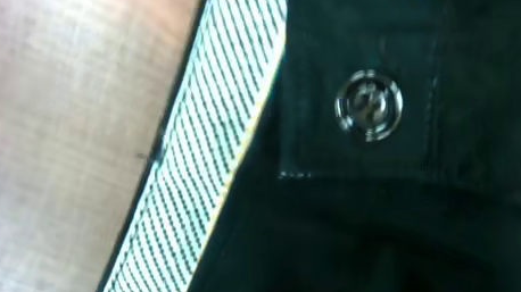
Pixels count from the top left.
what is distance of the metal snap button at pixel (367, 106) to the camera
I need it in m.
0.090 meters
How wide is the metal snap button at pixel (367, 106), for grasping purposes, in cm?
1.6 centimeters
